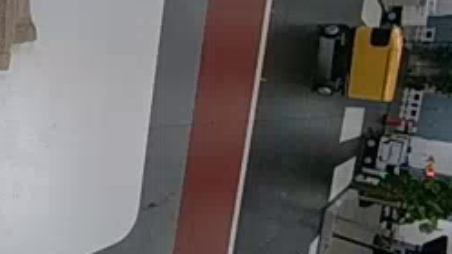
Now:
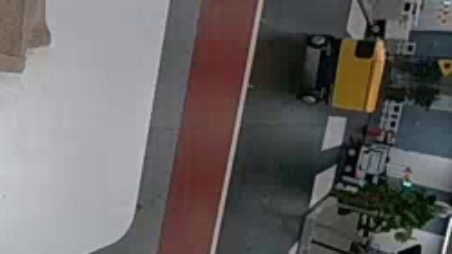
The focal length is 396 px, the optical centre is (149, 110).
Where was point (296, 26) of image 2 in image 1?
[308, 16]
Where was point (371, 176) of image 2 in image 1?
[392, 167]
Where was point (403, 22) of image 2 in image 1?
[421, 8]
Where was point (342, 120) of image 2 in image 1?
[359, 111]
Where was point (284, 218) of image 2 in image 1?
[303, 212]
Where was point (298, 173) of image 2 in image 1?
[316, 166]
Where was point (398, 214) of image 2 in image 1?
[422, 205]
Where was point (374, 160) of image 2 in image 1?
[395, 150]
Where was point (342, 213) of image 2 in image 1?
[363, 205]
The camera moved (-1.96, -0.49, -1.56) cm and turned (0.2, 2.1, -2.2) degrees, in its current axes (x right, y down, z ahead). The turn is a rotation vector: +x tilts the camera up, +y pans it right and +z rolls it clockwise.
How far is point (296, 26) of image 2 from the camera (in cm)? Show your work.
In image 1: (308, 16)
Lens distortion: small
Corrected for the turn = (308, 16) rotated by (-0.2, -2.1, 2.2) degrees = (295, 25)
Shift in x = 295 − 296 = -1 px, too small to triangulate
Depth by eye ≈ 378.3 cm
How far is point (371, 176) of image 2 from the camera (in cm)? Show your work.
In image 1: (392, 167)
Lens distortion: small
Corrected for the turn = (392, 167) rotated by (-0.2, -2.1, 2.2) degrees = (370, 176)
Shift in x = 370 − 371 = -1 px, too small to triangulate
Depth by eye ≈ 815.0 cm
